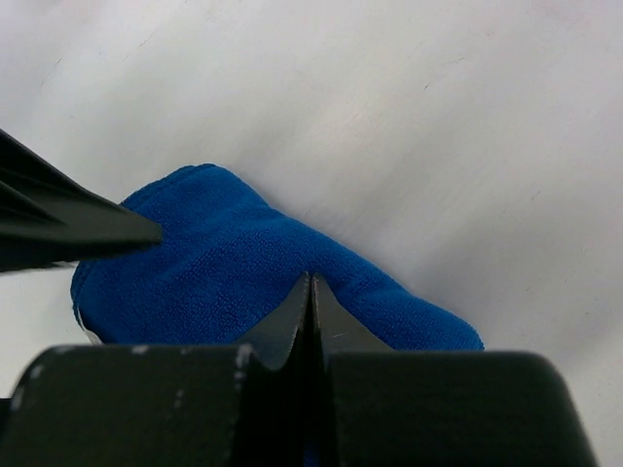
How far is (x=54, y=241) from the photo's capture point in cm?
10.0

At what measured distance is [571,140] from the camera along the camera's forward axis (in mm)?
166

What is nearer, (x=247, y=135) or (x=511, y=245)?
(x=511, y=245)

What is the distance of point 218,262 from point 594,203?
155 mm

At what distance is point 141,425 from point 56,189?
0.113 meters

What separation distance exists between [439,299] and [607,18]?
14.4cm

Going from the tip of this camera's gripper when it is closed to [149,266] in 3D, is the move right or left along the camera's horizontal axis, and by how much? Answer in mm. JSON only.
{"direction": "left", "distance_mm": 68}

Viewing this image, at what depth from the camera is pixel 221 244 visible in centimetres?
16.1

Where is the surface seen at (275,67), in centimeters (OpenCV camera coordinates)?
(-2.4, -9.5, 22.3)

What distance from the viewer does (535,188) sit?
0.547ft

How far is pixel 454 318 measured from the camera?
0.148 meters

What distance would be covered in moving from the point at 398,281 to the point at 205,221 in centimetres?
9.0

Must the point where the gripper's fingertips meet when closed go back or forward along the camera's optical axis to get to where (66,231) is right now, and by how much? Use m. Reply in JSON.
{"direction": "back", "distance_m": 0.043}

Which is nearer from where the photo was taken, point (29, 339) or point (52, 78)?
point (29, 339)

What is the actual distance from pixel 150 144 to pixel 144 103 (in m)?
0.031

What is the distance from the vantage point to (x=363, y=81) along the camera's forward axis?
204mm

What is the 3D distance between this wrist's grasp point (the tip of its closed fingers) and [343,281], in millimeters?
13

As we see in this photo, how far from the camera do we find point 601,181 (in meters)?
0.160

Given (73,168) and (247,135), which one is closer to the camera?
(247,135)

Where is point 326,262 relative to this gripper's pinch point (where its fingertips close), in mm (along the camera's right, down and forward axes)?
(5, -5, 9)

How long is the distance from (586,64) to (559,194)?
0.197 ft

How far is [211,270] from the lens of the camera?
0.156m

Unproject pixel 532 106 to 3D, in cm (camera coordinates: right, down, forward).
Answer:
(9.6, -5.7, 17.4)

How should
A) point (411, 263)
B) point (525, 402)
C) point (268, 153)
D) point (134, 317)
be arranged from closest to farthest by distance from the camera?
point (525, 402), point (134, 317), point (411, 263), point (268, 153)

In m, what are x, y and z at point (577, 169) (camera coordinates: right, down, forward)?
(0.109, -0.027, 0.163)

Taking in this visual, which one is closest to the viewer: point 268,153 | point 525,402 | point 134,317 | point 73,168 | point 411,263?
point 525,402

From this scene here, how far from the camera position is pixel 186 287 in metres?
0.154
